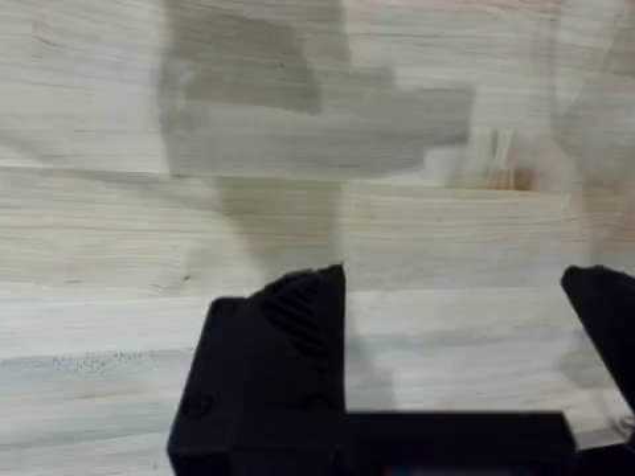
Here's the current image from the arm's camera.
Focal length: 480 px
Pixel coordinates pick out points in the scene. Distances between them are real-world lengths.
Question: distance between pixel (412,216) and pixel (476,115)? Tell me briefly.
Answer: Estimated: 0.082 meters.

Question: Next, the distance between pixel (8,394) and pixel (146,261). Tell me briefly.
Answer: ~0.145 meters

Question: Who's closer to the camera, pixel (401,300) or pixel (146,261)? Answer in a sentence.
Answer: It looks like pixel (146,261) is nearer.

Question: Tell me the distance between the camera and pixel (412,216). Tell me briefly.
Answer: Roughly 0.351 meters from the viewpoint.

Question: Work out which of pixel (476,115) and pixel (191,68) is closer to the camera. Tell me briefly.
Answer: Pixel (191,68), it seems.

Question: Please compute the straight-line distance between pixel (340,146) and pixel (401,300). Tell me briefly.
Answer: Just about 0.148 meters.

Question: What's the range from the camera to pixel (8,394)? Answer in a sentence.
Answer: It's roughly 0.351 meters from the lens.

